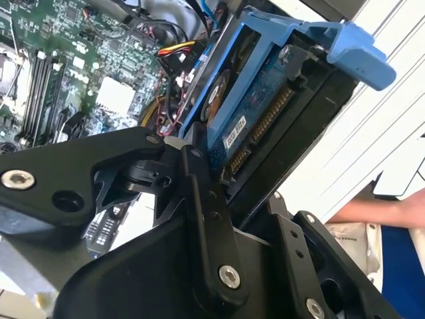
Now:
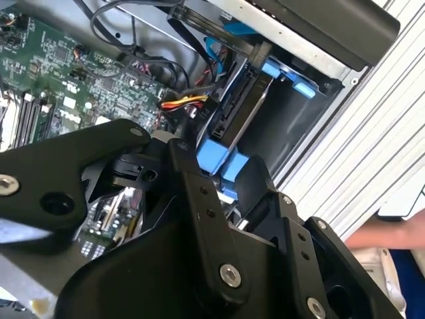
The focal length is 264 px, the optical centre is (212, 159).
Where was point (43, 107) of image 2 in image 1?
[54, 65]
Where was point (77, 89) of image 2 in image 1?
[86, 49]
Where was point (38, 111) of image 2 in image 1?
[49, 69]
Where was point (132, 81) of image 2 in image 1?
[137, 43]
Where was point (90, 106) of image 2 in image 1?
[97, 66]
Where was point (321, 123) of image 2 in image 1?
hidden
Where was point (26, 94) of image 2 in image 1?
[39, 52]
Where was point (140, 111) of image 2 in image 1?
[144, 74]
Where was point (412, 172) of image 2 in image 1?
[404, 147]
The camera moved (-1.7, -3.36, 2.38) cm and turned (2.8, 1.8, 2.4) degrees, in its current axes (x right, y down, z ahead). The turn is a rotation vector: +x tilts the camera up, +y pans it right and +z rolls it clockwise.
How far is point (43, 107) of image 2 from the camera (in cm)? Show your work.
In image 1: (54, 65)
Lens distortion: small
Without the rotation = (54, 65) rotated by (-2.8, -1.8, -2.4) degrees = (42, 84)
Disparity in y = 84 - 107 = -23 px
Pixels from centre = 84 - 159 = -75 px
Depth = (focal length * move down - pixels from centre * move ahead) / disparity = (264 * (-3.36) - (-75) * 2.38) / (-23) = (-887.04 - (-178.5)) / (-23) = -708.54 / (-23) = 30.8 cm
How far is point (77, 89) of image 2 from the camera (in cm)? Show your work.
In image 1: (86, 49)
Lens distortion: small
Without the rotation = (86, 49) rotated by (-2.8, -1.8, -2.4) degrees = (74, 68)
Disparity in y = 68 - 89 = -21 px
Pixels from centre = 68 - 159 = -91 px
Depth = (focal length * move down - pixels from centre * move ahead) / disparity = (264 * (-3.36) - (-91) * 2.38) / (-21) = (-887.04 - (-216.58)) / (-21) = -670.46 / (-21) = 31.9 cm
